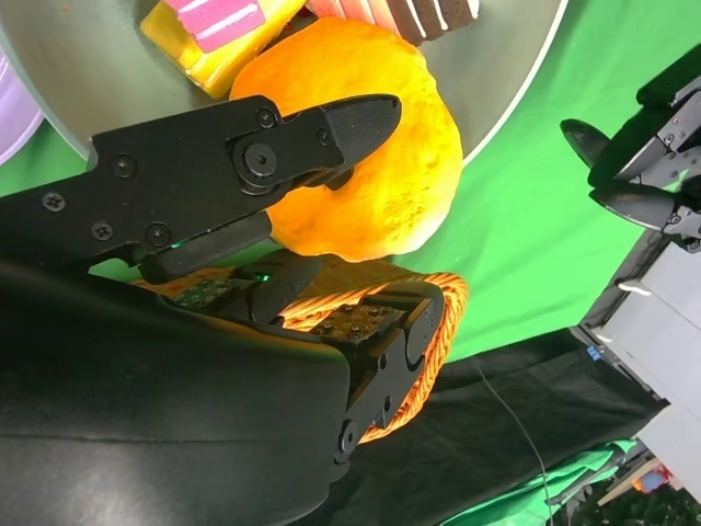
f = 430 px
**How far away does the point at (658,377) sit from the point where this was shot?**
It's roughly 221.5 centimeters from the lens.

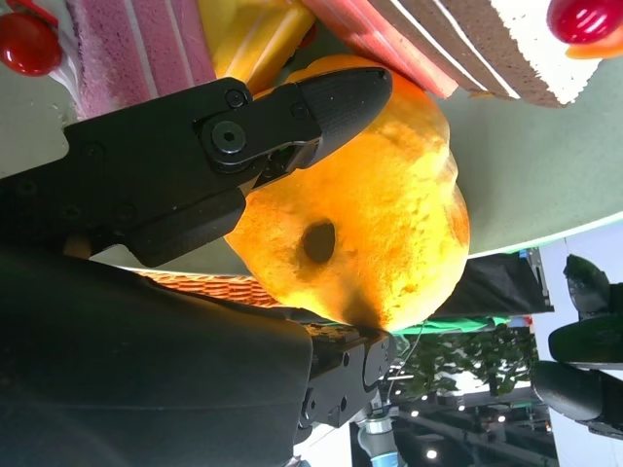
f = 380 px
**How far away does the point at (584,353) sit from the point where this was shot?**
It's roughly 18.6 centimeters from the lens.

